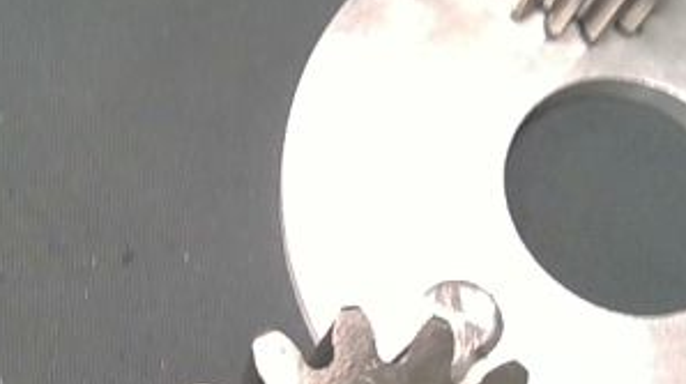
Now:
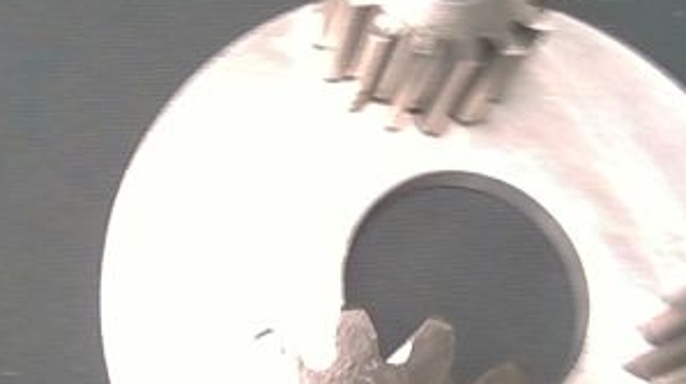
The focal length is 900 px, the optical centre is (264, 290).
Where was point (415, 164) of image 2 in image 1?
[574, 73]
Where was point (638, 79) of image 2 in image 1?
out of view
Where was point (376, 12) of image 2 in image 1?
out of view
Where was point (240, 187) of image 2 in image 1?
[409, 87]
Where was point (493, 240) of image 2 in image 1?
[651, 148]
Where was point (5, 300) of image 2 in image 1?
[184, 188]
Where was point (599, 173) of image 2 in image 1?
out of view
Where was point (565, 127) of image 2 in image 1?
out of view
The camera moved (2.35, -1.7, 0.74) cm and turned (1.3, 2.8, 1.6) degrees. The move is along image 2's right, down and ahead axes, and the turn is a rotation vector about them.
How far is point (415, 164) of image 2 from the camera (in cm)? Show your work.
In image 1: (574, 73)
Lens distortion: small
With the camera's turn undone = (574, 73) rotated by (-1.3, -2.8, -1.6) degrees = (518, 90)
Parallax in x = 518 − 415 = 103 px
Pixels from centre = 518 − 264 = 254 px
Depth = (focal length × move right − pixels from centre × move ahead) / parallax = (900 × 2.35 − 254 × 0.74) / 103 = (2115 − 187.96) / 103 = 1927.04 / 103 = 18.7 cm
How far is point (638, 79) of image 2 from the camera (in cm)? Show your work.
In image 1: out of view, so can't triangulate
Depth ≈ 18.9 cm
